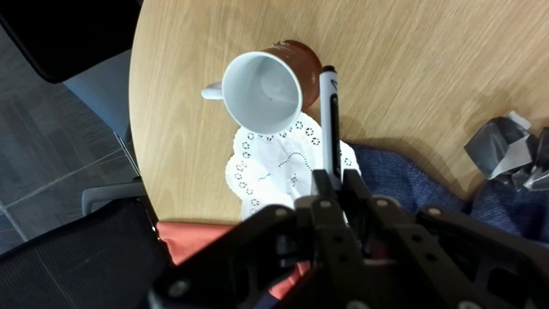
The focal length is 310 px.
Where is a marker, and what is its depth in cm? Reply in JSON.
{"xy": [328, 75], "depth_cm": 17.5}
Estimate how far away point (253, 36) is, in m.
0.41
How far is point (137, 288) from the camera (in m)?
0.99
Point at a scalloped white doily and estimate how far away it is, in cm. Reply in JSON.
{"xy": [273, 161], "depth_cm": 45.7}
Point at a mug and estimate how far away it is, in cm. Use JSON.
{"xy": [267, 88], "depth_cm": 42.2}
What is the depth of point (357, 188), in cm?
14.4
